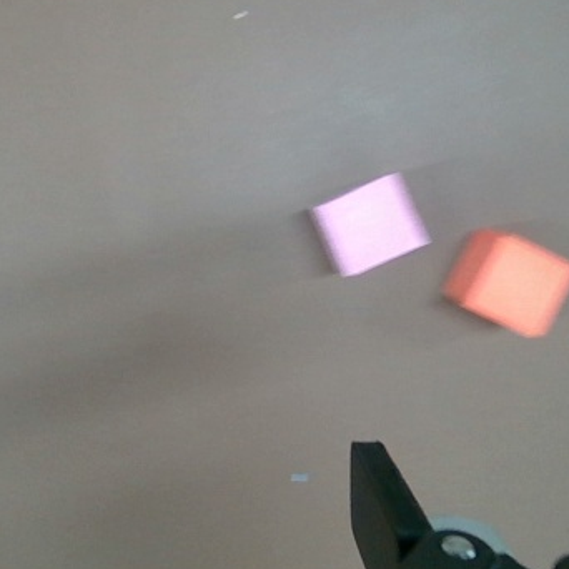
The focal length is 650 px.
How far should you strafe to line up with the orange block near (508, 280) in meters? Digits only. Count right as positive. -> +0.25
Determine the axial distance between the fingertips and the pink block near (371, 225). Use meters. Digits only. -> 0.34
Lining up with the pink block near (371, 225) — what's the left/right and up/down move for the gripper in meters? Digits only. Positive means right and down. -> [+0.14, -0.02]
